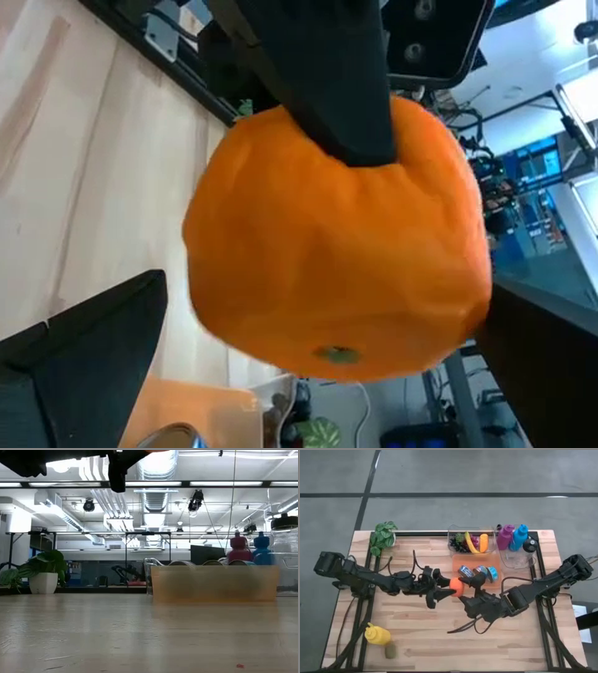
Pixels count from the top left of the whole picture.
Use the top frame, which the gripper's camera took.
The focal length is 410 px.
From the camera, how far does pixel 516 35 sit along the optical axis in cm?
411.8

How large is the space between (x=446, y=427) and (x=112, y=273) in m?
2.668

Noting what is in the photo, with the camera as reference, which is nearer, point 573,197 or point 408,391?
point 408,391

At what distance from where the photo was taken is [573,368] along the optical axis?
0.248 ft

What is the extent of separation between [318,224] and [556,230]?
5475 millimetres

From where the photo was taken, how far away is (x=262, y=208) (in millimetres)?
75

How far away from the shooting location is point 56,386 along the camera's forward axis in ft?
0.202

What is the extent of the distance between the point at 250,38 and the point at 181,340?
38.5 cm

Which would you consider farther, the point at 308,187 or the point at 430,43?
the point at 430,43

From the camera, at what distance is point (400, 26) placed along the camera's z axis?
6.57 inches

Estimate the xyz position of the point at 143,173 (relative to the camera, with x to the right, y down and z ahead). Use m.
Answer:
(-0.177, -0.058, 0.455)

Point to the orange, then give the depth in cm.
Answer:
[337,237], 7.0 cm

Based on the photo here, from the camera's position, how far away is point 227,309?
80 millimetres

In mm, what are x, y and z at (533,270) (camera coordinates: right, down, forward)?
(2711, 540, 4764)

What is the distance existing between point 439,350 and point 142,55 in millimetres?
559

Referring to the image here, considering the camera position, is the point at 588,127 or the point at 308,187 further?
the point at 588,127

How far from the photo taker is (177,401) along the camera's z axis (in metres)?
0.382

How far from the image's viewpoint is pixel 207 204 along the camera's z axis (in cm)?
8.4
